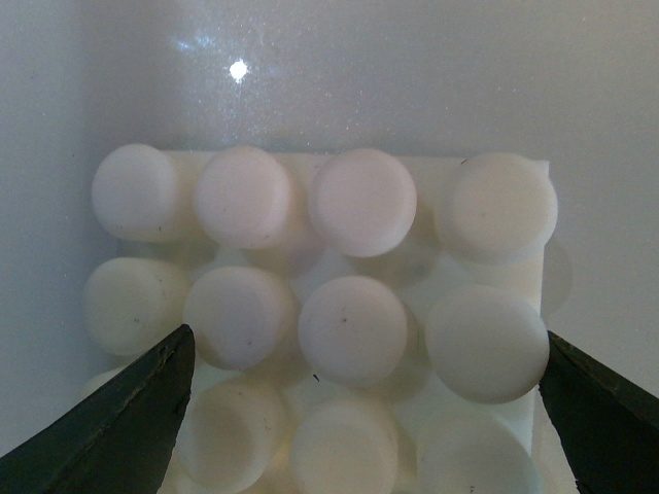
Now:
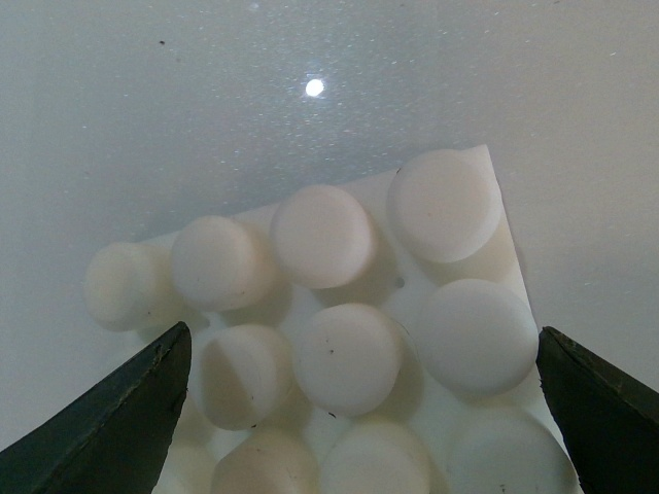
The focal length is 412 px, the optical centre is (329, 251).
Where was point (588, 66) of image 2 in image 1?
out of view
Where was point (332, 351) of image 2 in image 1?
moved
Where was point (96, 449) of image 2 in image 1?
on the gripper
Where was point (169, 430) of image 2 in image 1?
on the gripper
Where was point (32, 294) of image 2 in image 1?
out of view
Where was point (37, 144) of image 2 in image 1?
out of view
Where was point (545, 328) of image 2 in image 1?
on the gripper
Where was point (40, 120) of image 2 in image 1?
out of view
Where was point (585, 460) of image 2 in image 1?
on the gripper
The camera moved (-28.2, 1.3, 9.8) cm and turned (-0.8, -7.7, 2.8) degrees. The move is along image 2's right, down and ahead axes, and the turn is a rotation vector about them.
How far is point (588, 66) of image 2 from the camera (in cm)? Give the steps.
Same point in image 1: out of view, so can't triangulate
Depth by eye ~ 10.9 cm
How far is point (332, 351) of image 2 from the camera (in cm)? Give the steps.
Same point in image 1: it moved, so can't triangulate
Depth by eye ~ 9.6 cm
